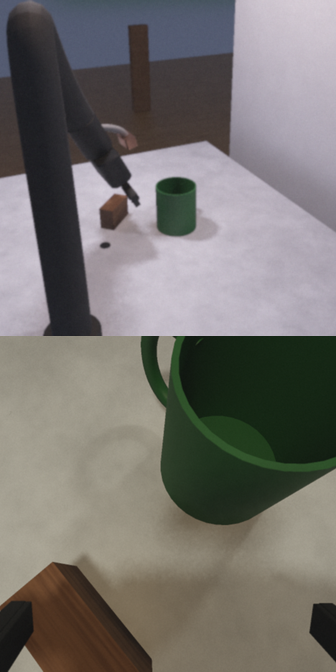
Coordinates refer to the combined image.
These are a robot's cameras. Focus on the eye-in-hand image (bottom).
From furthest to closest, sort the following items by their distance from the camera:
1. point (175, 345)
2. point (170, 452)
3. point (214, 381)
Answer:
point (214, 381) → point (170, 452) → point (175, 345)

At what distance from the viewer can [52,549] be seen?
0.18 m

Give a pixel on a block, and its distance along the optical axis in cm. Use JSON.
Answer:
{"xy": [76, 626], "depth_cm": 12.8}

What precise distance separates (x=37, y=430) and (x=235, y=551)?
0.17m

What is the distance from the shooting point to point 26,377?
0.22 meters

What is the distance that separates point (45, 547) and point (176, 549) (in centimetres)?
9.0

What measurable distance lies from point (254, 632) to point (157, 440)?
0.15 metres

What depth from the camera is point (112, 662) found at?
12.5 centimetres

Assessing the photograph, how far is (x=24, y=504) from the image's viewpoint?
0.622 ft

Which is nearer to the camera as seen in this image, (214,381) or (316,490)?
(214,381)

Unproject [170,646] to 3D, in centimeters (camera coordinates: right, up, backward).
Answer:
(0.2, -9.0, -17.3)

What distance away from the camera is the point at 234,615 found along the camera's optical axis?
18.1 cm

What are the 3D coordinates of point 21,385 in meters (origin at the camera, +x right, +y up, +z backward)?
(-0.118, 0.096, -0.215)

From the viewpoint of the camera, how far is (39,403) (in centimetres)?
21.2

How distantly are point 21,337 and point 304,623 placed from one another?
0.31m

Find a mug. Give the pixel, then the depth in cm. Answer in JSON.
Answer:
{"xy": [259, 417], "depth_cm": 20.1}

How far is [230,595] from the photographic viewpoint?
0.602ft

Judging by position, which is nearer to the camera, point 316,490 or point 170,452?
point 170,452

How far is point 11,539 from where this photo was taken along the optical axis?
0.600ft
